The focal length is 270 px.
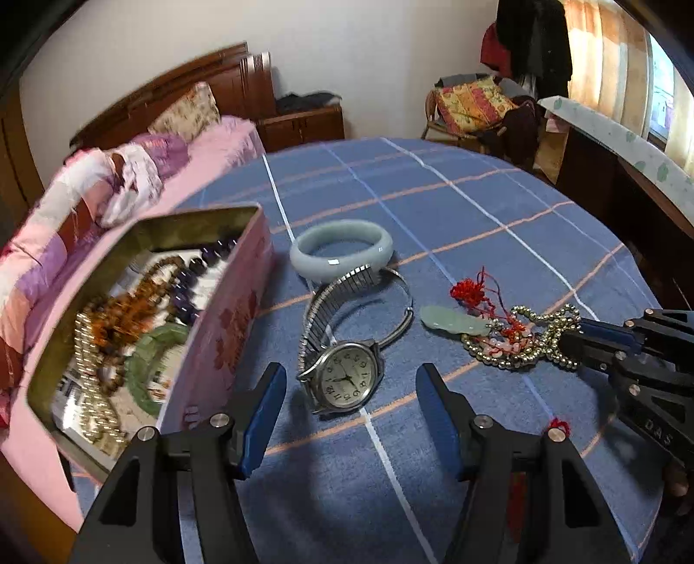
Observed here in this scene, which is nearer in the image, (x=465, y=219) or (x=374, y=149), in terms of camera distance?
(x=465, y=219)

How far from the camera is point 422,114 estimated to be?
1.72 m

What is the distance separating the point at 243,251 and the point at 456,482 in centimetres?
16.6

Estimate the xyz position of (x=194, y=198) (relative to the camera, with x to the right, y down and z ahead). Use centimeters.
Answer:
(-20.1, -13.1, 28.7)

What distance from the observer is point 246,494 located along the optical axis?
96mm

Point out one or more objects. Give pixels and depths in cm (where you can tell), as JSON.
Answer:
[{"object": "silver wristwatch", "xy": [347, 381], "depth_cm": 12.2}, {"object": "green bangle", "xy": [156, 369]}, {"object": "open pink tin", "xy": [182, 330], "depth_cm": 14.1}, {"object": "thin silver bangle", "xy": [401, 300]}, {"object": "pale jade bangle", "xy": [342, 248]}]

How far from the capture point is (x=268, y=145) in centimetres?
141.3

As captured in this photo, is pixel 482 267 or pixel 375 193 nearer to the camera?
pixel 482 267

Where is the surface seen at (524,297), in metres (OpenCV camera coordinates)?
(0.123, -0.001, 0.159)

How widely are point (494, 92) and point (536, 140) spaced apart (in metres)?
0.37

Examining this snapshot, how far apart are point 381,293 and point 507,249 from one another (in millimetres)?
118

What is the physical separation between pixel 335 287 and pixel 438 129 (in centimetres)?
135.7

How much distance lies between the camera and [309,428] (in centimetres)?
12.0

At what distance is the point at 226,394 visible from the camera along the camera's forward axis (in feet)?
0.41

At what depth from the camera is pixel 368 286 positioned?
17.8 cm

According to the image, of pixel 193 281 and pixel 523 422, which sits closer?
pixel 523 422

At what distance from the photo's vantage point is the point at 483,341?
139mm

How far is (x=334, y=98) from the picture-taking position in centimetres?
139.3
